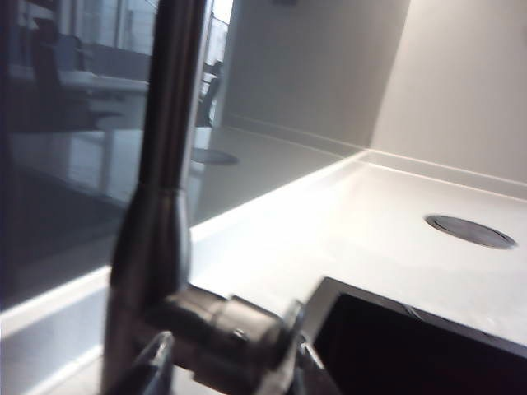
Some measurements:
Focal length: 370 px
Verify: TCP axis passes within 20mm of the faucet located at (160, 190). No.
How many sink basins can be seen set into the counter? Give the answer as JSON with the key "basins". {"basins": 1}
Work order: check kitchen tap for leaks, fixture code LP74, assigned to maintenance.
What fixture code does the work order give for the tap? LP74
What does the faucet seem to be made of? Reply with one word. Metal
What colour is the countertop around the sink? White
